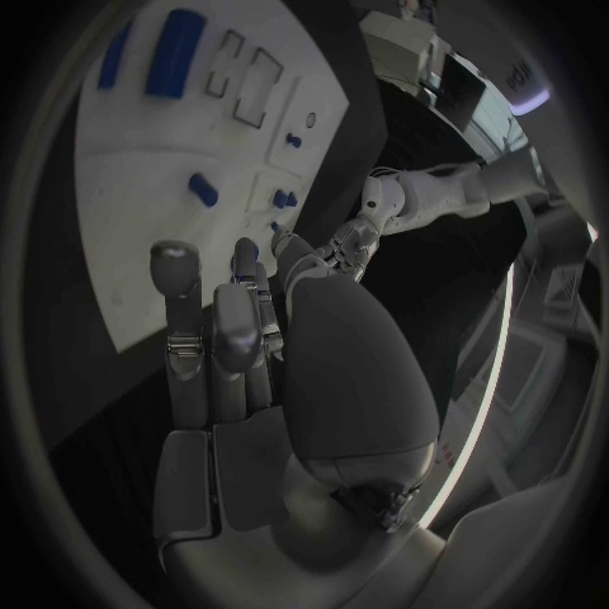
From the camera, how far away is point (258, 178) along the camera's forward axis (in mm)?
210

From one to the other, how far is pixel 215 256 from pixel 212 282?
0.042 metres

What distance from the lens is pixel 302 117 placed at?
0.191 m

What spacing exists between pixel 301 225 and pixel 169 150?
31.9 centimetres

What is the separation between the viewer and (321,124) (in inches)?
9.01

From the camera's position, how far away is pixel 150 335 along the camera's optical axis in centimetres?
19.7

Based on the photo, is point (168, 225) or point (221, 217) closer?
point (168, 225)

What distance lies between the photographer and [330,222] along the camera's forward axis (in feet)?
1.762

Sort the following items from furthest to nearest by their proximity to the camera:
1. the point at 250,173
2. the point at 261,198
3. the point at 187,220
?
the point at 261,198 > the point at 250,173 > the point at 187,220

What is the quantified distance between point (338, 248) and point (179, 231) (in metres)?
0.270

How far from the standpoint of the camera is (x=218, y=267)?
254mm

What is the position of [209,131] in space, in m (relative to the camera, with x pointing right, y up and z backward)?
(-0.089, 0.138, -0.123)

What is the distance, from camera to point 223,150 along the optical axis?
149 mm

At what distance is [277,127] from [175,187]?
139 mm

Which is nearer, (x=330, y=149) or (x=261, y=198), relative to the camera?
(x=261, y=198)

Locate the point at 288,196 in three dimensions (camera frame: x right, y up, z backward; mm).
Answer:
(-19, 155, -283)

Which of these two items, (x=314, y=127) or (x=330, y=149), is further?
(x=330, y=149)

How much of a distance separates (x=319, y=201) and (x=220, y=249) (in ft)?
0.879

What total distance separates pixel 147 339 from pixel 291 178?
30.9cm

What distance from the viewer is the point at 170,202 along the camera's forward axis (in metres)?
0.135

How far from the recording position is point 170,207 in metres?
0.137

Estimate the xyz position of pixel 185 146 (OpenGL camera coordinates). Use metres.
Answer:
(-0.108, 0.120, -0.115)

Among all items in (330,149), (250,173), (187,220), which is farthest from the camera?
(330,149)
